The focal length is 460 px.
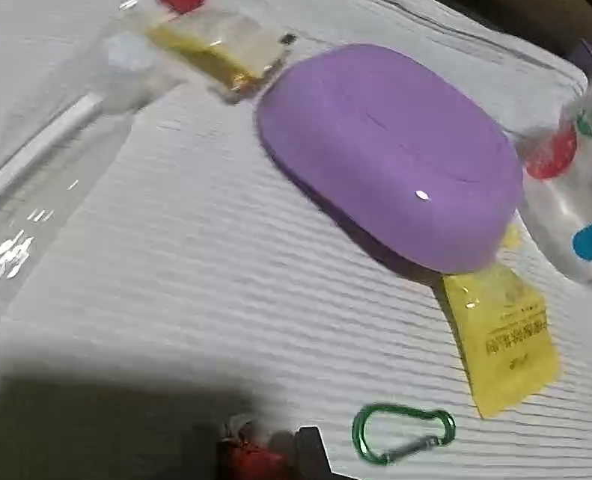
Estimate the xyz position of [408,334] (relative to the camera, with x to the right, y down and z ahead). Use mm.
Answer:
(42, 34, 167)

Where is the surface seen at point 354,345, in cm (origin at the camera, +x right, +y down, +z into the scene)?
(2.0, 3.6, 15.5)

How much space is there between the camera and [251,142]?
0.183 metres

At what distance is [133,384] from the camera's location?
0.120 m

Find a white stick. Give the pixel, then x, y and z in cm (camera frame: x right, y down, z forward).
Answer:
(10,173), at (-9.7, -2.7, 13.7)

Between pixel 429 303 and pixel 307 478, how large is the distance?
0.104 meters

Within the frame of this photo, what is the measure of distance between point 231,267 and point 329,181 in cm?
4.7

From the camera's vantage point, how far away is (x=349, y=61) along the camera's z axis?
0.652 ft

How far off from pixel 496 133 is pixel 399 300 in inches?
4.12

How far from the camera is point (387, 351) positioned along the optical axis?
0.523 ft

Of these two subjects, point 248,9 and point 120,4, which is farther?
point 248,9

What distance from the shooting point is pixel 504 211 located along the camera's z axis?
18.2cm

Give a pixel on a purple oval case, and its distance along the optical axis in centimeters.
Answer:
(391, 156), 17.1 centimeters

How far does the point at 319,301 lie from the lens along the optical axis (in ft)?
0.520

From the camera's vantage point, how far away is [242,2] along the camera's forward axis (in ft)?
0.773

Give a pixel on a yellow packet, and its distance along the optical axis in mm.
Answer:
[503, 343], 170 mm

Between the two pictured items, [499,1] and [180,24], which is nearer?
[180,24]

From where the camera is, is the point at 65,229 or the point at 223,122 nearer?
the point at 65,229

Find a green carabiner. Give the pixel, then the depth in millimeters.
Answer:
[411,444], 144 millimeters

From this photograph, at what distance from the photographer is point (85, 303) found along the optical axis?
0.414 feet

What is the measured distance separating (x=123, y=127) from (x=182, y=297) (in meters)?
0.073
